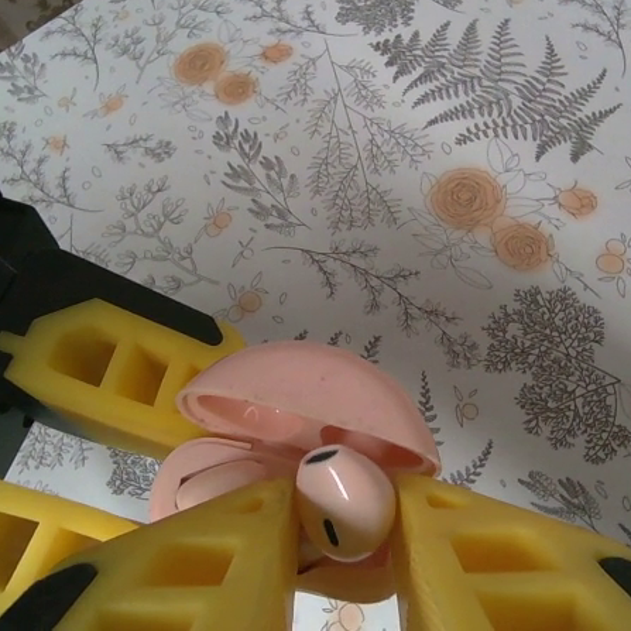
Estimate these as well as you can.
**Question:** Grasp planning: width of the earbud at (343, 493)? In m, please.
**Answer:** My estimate is 0.015 m.

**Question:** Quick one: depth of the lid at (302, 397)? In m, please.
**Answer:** Looks like 0.091 m.

